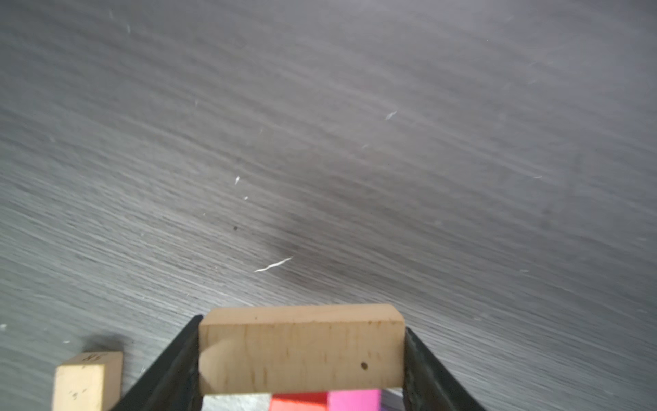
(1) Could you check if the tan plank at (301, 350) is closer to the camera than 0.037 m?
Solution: no
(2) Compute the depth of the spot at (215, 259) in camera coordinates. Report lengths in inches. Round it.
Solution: 6
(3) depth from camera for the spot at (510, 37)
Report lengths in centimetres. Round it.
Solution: 17
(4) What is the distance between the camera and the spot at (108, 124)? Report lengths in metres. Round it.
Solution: 0.15
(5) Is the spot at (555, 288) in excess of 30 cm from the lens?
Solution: no
